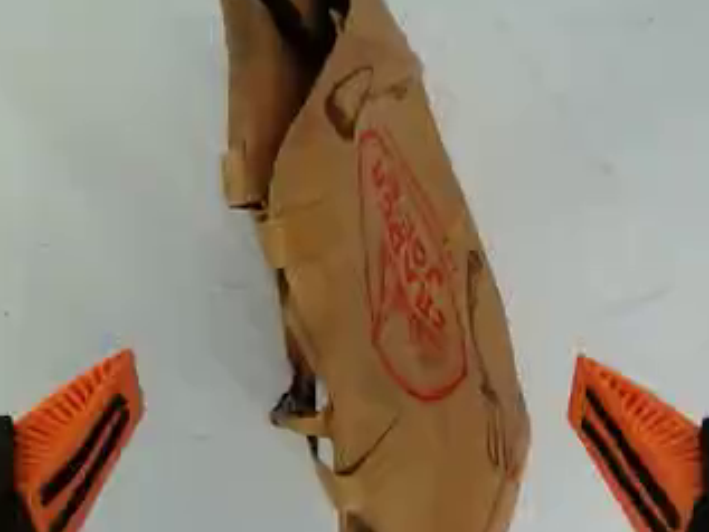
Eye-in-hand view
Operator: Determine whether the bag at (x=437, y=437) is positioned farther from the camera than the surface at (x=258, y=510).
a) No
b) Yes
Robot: a
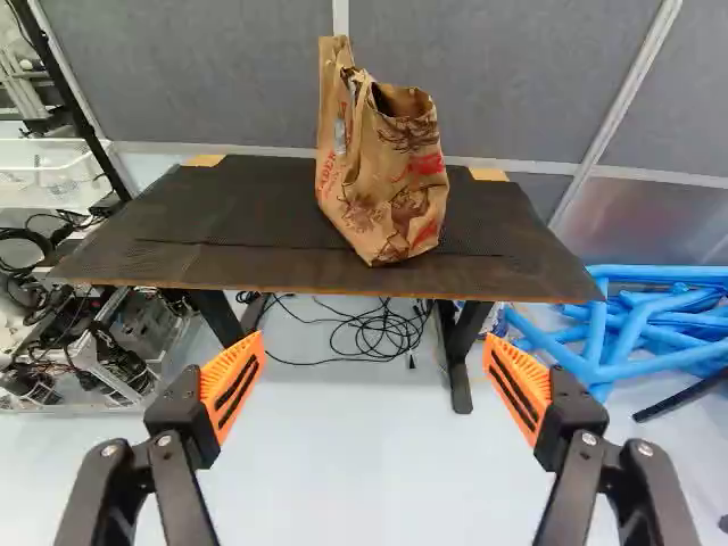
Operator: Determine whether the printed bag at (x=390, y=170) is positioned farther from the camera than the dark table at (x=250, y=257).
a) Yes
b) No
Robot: b
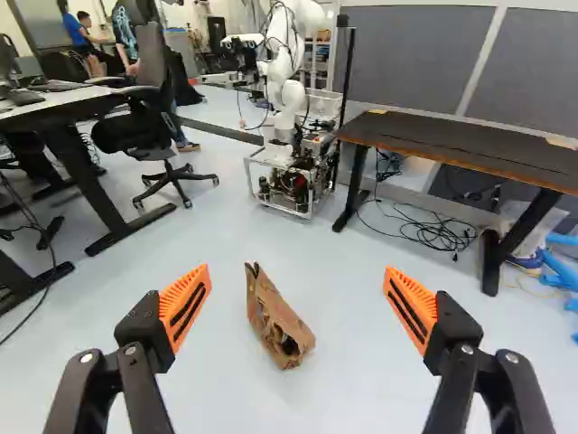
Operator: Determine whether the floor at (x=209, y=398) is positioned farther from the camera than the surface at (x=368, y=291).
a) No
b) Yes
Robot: a
